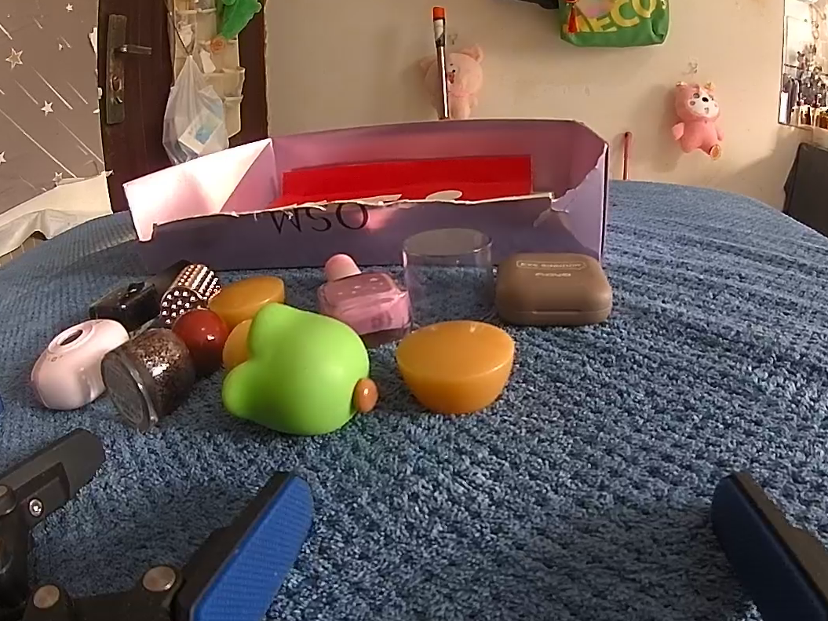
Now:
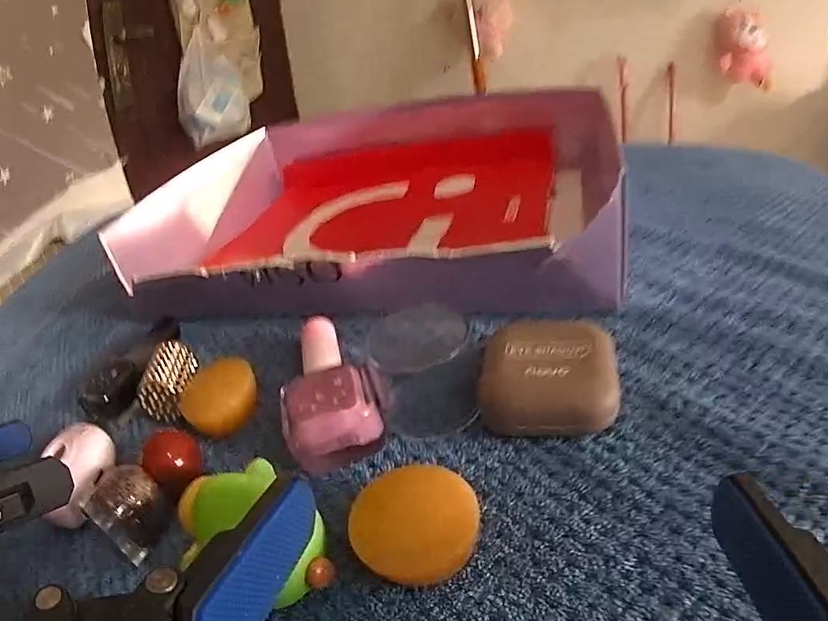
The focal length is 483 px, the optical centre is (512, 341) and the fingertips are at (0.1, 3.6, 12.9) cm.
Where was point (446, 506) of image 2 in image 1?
[486, 338]
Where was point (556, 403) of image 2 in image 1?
[562, 295]
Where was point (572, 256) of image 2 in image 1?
[566, 209]
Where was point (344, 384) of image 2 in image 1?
[380, 280]
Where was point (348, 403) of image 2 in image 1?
[384, 288]
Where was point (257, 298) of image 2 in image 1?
[273, 253]
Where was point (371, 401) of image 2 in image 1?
[404, 291]
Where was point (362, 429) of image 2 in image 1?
[395, 312]
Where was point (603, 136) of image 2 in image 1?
[578, 153]
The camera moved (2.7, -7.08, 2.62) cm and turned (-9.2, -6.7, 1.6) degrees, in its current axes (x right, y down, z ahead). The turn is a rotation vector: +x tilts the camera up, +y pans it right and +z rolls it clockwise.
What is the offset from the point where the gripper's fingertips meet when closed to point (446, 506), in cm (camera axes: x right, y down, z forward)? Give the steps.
In image 1: (486, 338)
Lens distortion: small
Without the rotation = (486, 338) rotated by (9.2, 6.7, -1.6) degrees = (542, 260)
Parallax in y = 260 − 506 = -246 px
Pixels from centre = 260 − 341 = -81 px
Depth = (focal length × move down − pixels from centre × move ahead) ÷ parallax = (483 × (-7.08) − (-81) × 2.62) ÷ (-246) = (-3419.64 − (-212.22)) ÷ (-246) = -3207.42 ÷ (-246) = 13.0 cm
Right of the camera ≈ -1.9 cm
Down from the camera ≈ 4.7 cm
Offset = (right, down, depth) − fingertips = (-1.9, 4.7, 13.0) − (0.1, 3.6, 12.9) = (-2.0, 1.1, 0.1) cm
Is that point where the fingertips would close? maybe
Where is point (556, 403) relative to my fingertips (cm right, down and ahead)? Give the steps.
In image 1: (562, 295)
Lens distortion: small
Without the rotation = (562, 295) rotated by (9.2, 6.7, -1.6) degrees = (620, 211)
Parallax in y = 211 − 403 = -192 px
Pixels from centre = 211 − 341 = -130 px
Depth = (focal length × move down − pixels from centre × move ahead) ÷ parallax = (483 × (-7.08) − (-130) × 2.62) ÷ (-192) = (-3419.64 − (-340.6)) ÷ (-192) = -3079.04 ÷ (-192) = 16.0 cm
Right of the camera = (x − centre x) × depth ÷ focal length = (556 − 512) × 16.0 ÷ 483 = 1.5 cm
Down from the camera = (y − centre y) × depth ÷ focal length = (403 − 341) × 16.0 ÷ 483 = 2.1 cm
Offset = (right, down, depth) − fingertips = (1.5, 2.1, 16.0) − (0.1, 3.6, 12.9) = (1.4, -1.5, 3.1) cm
Is that point where the fingertips would close? no
